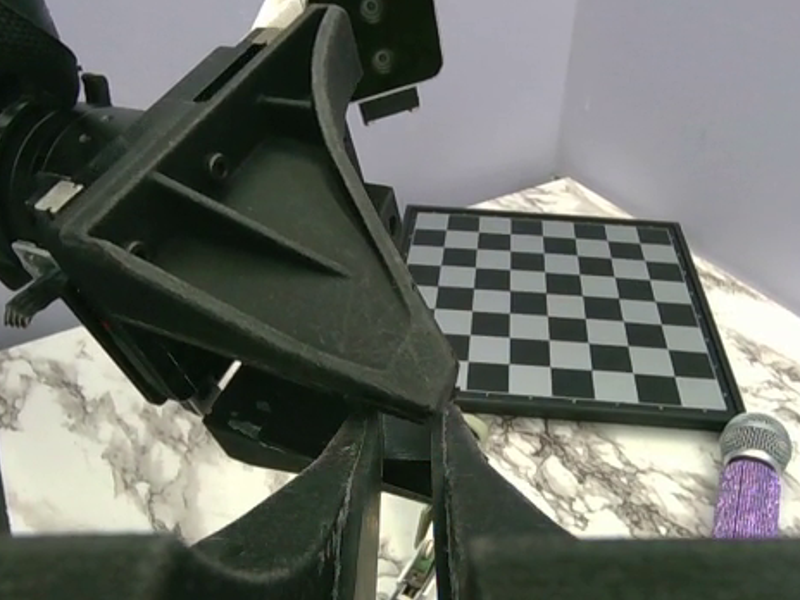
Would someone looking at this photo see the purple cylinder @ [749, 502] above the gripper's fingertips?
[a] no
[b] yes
a

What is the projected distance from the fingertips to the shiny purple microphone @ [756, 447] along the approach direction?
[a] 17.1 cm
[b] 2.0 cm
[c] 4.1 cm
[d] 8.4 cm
a

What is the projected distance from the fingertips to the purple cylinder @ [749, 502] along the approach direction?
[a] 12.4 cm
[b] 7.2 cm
a

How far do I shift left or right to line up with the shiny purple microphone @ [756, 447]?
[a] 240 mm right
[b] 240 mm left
a

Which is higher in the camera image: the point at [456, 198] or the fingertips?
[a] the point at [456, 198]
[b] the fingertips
a

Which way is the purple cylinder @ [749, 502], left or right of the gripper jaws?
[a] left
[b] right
b

